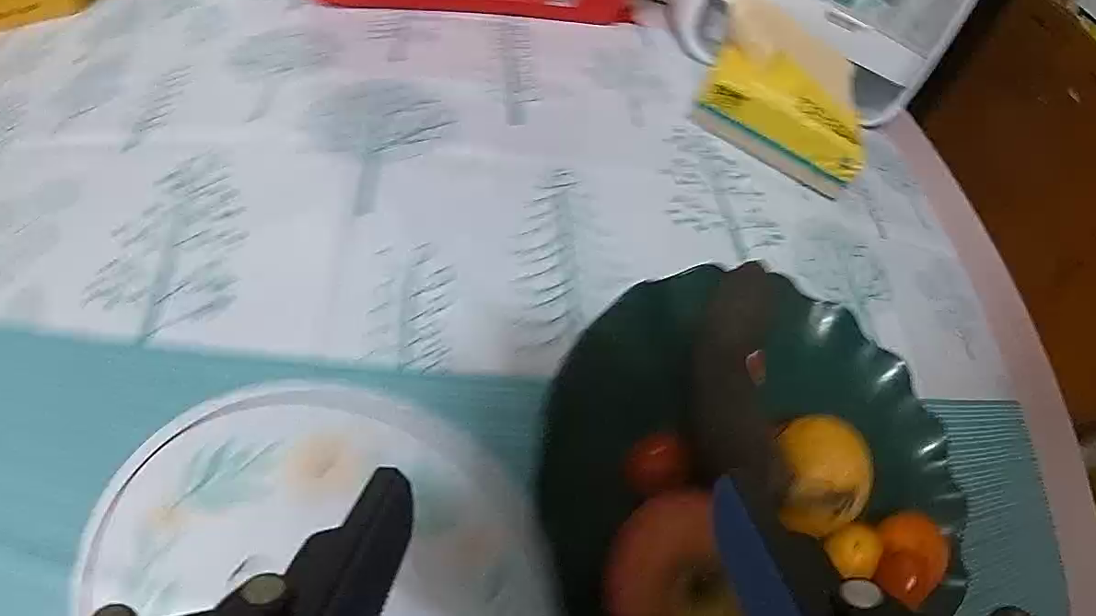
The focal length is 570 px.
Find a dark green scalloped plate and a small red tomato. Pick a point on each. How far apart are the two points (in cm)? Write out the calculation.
Dark green scalloped plate: pixel (617, 391), depth ≈ 24.6 cm
Small red tomato: pixel (658, 458), depth ≈ 22.4 cm
Offset in the image plane ≈ 2.9 cm
Depth offset = 24.6 - 22.4 = 2.2 cm
Straight-line distance = √(offset in the image plane² + depth offset²) = √(2.9² + 2.2²) = 3.6 cm
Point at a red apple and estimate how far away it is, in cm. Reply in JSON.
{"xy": [669, 595], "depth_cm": 16.3}
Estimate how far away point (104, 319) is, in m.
0.210
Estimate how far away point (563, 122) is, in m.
0.364
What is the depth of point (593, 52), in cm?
43.0
